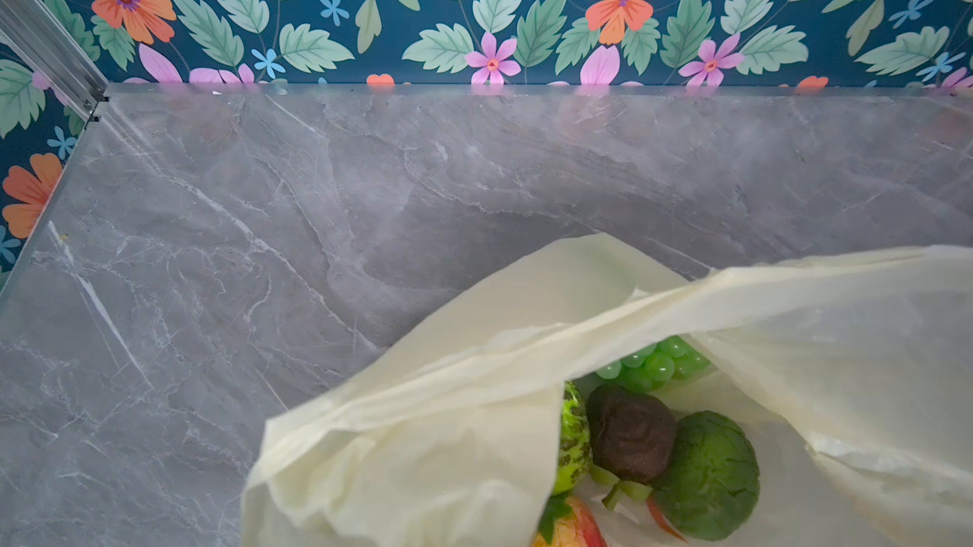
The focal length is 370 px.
The maximum extent of the bumpy green ball located at (706,491) is roughly 7.0 centimeters.
Looking through the camera, the bumpy green ball located at (706,491) is about 21.9 centimeters away.
Judging by eye, the plastic bag located at (423,517) is 8.5 centimeters from the camera.
